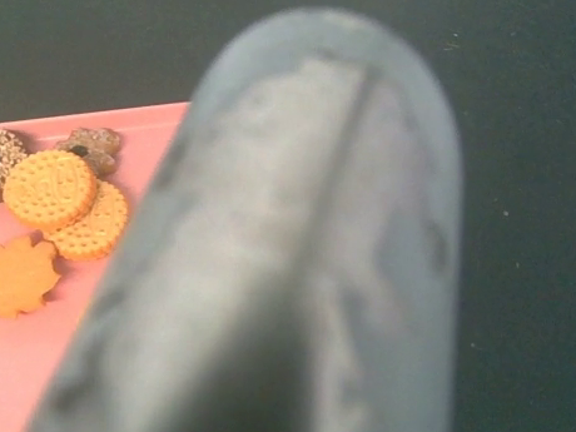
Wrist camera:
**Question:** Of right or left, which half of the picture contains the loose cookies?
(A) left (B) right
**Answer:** A

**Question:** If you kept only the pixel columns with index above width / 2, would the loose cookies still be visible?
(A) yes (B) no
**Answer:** B

